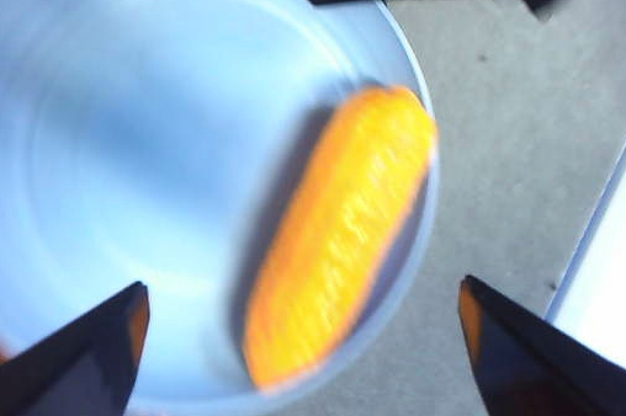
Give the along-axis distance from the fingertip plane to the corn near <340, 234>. Approx. 4.6 in.
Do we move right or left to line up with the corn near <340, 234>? Going by the photo, right.
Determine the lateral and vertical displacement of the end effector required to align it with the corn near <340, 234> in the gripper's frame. The gripper should go 0.6 in right and 1.9 in down.
